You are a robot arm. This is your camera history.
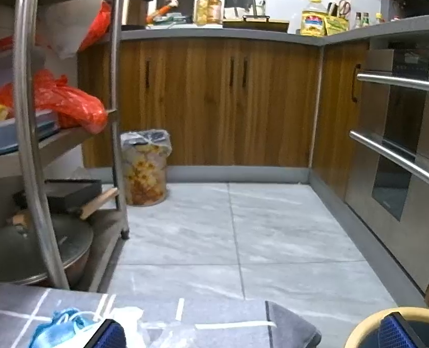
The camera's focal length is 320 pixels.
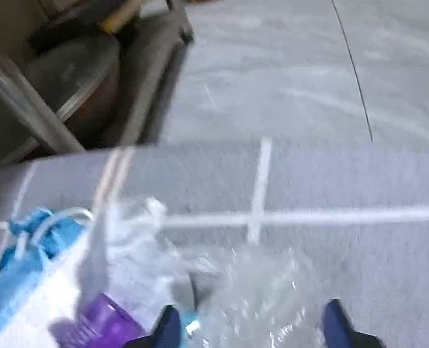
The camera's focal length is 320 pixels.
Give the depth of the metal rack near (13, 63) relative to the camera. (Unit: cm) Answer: 26.3cm
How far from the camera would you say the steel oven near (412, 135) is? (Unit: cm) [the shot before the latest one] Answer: 72.7cm
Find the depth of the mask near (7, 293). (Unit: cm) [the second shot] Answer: 15.9cm
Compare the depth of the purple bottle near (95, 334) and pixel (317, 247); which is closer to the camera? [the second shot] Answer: The purple bottle near (95, 334)
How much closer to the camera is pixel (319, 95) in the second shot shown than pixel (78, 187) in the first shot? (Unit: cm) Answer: 32.9cm
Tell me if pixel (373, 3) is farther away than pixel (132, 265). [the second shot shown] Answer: Yep
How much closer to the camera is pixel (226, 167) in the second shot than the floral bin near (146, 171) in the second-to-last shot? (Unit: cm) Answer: 111.6cm
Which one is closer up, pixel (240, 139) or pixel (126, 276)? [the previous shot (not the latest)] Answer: Pixel (126, 276)
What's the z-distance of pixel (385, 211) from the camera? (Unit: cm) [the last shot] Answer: 17.1cm
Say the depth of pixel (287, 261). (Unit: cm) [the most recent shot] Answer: 11.2cm
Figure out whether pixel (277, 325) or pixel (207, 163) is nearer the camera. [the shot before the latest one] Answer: Pixel (277, 325)
